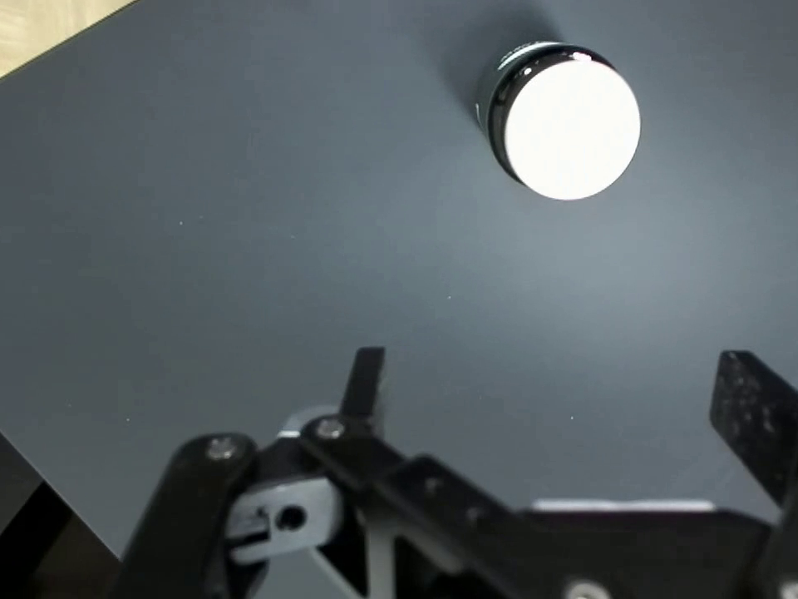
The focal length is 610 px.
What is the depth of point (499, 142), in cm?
26.5
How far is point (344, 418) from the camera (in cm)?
11.9
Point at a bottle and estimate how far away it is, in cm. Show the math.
Position in the image: (570, 128)
Endpoints: (505, 171), (612, 65)
Size in pixels = √((612 - 505)² + (171 - 65)²) = 151 px
Real size ≈ 5.8 cm
Depth = focal length × real size / size in pixels = 610 × 5.8 / 151 = 23.4 cm
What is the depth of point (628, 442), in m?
0.454
